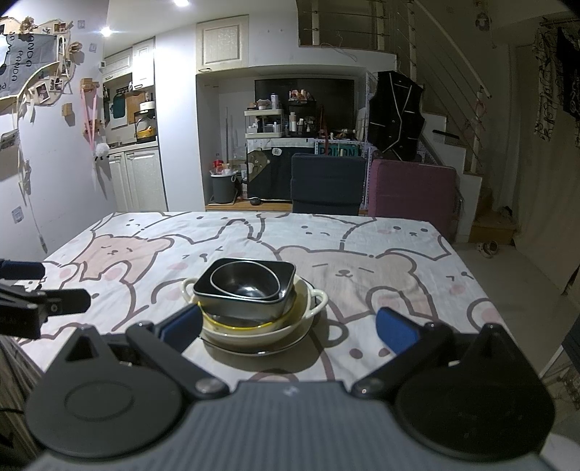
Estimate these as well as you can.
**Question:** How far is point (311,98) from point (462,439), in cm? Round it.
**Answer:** About 242 centimeters

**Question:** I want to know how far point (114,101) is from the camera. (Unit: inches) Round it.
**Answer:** About 96 inches

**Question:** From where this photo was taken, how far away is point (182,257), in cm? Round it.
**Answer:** About 62 centimeters

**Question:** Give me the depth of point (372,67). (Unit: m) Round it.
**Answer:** About 1.71 meters

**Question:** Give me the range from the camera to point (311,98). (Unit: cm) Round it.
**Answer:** About 206 centimeters

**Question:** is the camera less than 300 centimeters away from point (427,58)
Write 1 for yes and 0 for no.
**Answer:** 1

